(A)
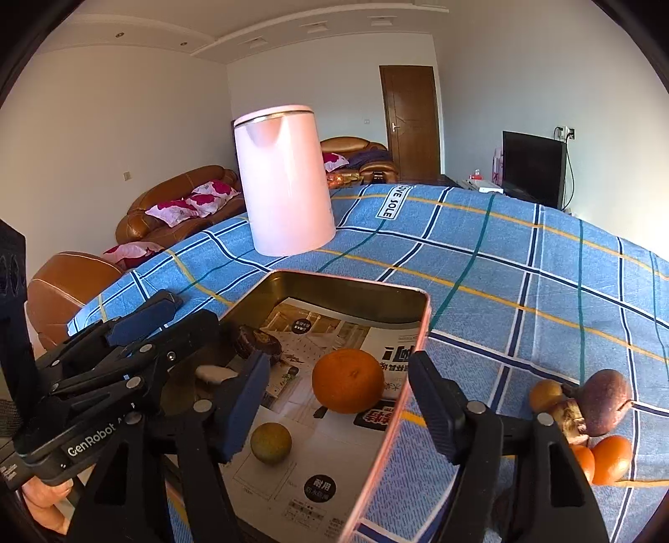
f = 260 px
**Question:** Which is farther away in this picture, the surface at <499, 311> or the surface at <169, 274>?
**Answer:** The surface at <169, 274> is the more distant one.

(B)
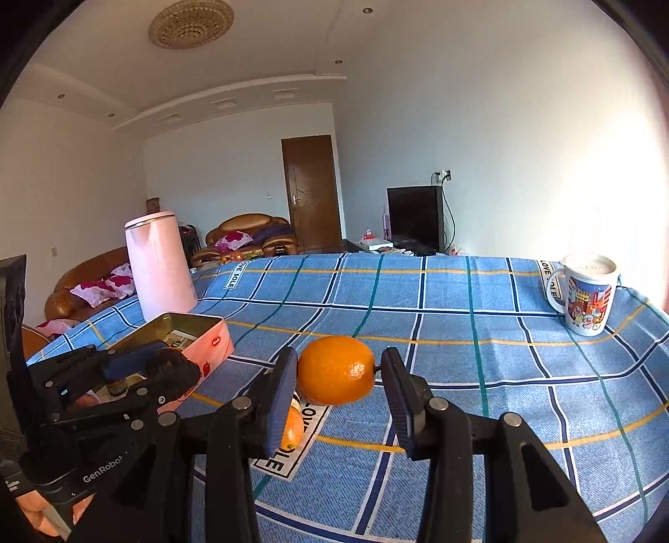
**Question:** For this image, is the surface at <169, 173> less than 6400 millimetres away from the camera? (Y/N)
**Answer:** Y

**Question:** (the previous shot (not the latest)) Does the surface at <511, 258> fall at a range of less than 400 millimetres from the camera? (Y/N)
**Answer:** Y

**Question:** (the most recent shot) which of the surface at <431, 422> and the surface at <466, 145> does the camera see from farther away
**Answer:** It's the surface at <466, 145>.

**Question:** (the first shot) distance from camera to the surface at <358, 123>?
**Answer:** It's 3468 millimetres away.

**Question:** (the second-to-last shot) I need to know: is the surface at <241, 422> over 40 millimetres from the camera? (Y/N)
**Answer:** Y

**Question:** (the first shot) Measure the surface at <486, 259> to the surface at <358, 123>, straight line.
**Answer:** approx 4089 millimetres

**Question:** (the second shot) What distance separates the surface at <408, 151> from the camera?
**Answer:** I'd estimate 1926 millimetres.

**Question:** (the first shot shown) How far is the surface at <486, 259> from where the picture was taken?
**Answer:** I'd say 287 millimetres.

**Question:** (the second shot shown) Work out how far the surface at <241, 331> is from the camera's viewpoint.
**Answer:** The depth is 366 millimetres.

